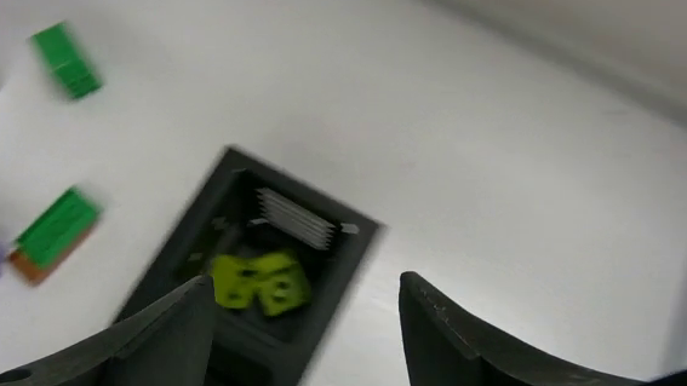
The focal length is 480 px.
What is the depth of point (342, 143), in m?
0.434
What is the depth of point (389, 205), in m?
0.419
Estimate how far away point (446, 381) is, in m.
0.092
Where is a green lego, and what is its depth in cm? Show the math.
Position in the image: (67, 61)
Edge pixels: (49, 72), (82, 51)
Apparent size = sqrt((82 - 49)**2 + (72 - 51)**2) = 39 px
Actual size ~ 3.2 cm
Depth = focal length * actual size / apparent size = 480 * 3.2 / 39 = 39.4 cm
